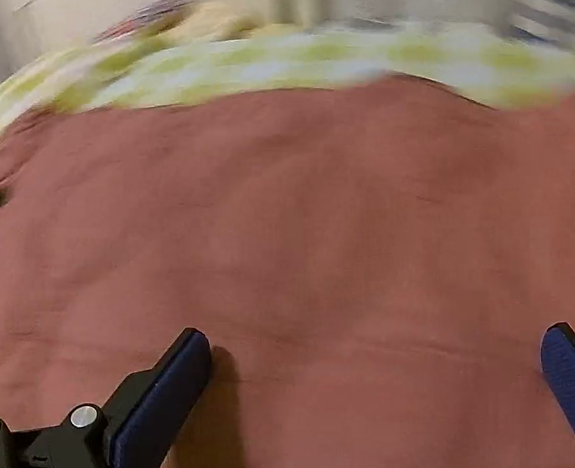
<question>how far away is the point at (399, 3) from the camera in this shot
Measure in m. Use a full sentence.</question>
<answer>The z-distance from the camera to the point at (399, 3) is 1.040 meters.</answer>
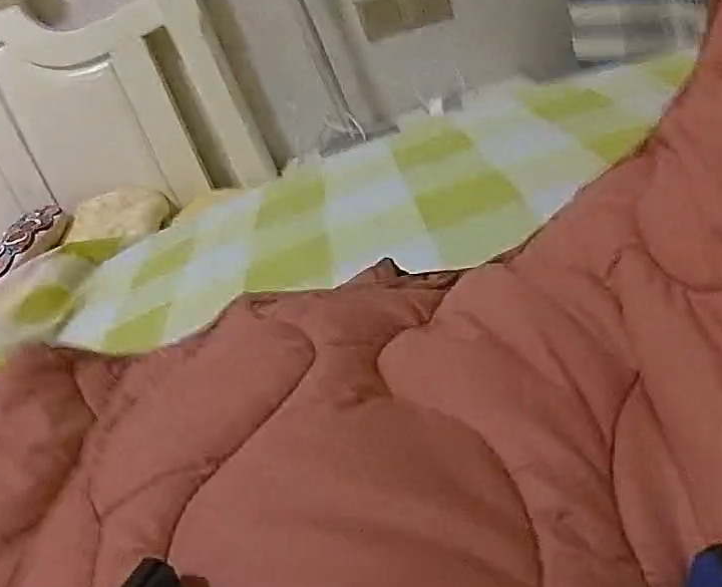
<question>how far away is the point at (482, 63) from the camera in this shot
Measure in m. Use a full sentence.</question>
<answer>The z-distance from the camera to the point at (482, 63) is 1.199 meters.</answer>
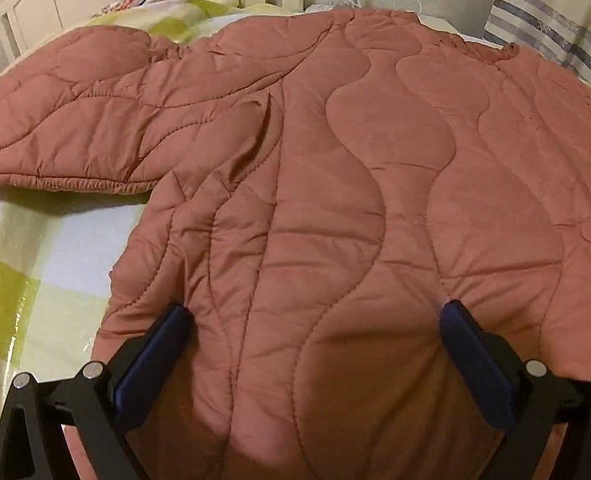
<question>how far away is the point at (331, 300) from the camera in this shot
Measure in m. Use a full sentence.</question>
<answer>The z-distance from the camera to the point at (331, 300) is 0.108 meters.</answer>
